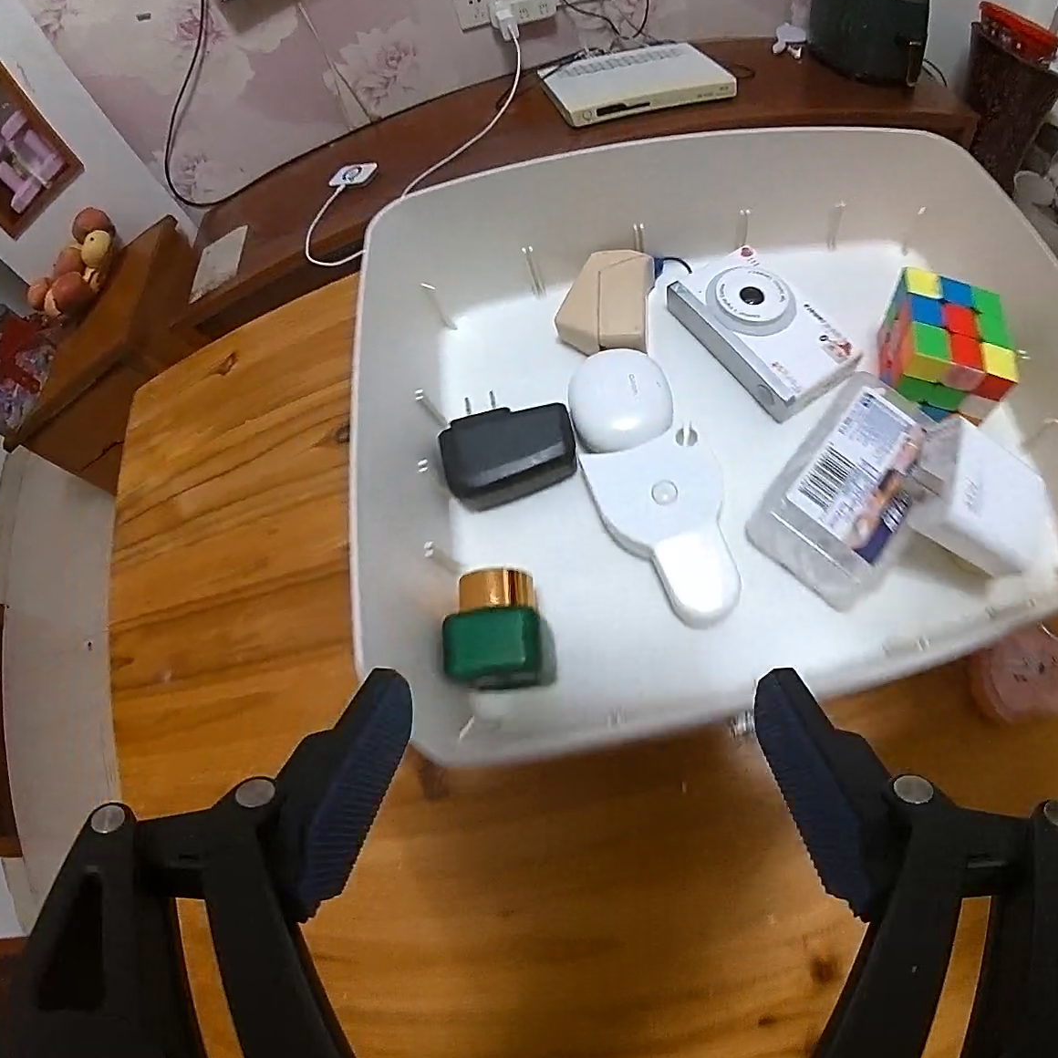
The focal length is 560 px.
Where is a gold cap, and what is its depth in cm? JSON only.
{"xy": [496, 590], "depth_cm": 20.5}
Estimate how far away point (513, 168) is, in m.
0.213
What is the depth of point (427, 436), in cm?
23.9
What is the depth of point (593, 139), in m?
0.760
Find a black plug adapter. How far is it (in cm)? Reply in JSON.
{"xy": [506, 458], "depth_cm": 23.3}
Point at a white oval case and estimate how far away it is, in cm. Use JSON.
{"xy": [620, 399], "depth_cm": 23.6}
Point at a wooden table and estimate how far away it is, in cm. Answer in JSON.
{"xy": [231, 503], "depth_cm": 27.9}
